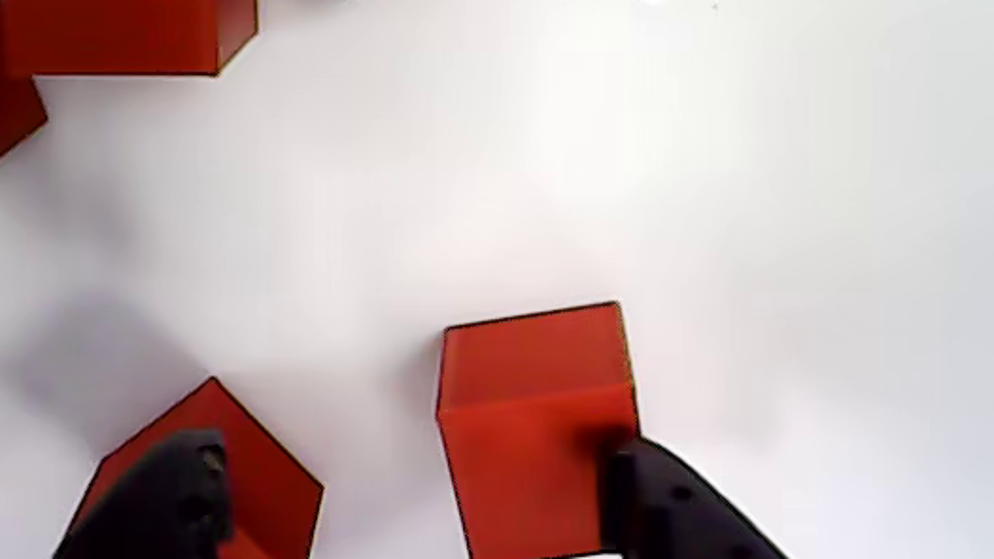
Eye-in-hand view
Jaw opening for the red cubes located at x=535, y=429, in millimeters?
About 21 mm, judging by the image.
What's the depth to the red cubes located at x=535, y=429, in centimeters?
Looks like 11.1 cm.
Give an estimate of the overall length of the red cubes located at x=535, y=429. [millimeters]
30 mm, roughly.
